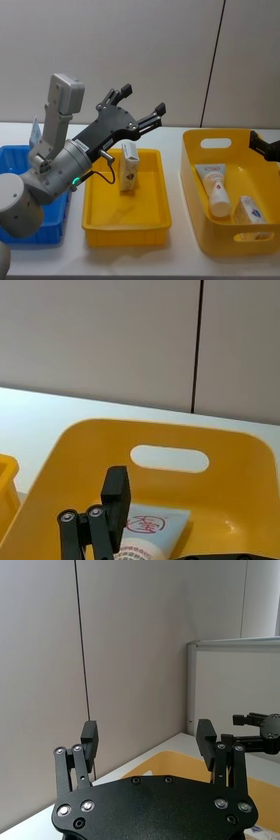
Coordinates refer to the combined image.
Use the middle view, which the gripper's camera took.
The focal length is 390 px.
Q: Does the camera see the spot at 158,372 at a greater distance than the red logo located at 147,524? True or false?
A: True.
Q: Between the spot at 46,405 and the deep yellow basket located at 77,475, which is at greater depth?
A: The spot at 46,405 is further.
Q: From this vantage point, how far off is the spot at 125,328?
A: The spot at 125,328 sits about 50.6 cm away.
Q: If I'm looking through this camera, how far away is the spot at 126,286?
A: I'd say 46.4 cm.
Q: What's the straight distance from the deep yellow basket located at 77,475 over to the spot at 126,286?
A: My estimate is 23.0 cm.
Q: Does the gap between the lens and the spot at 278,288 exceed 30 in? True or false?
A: False.
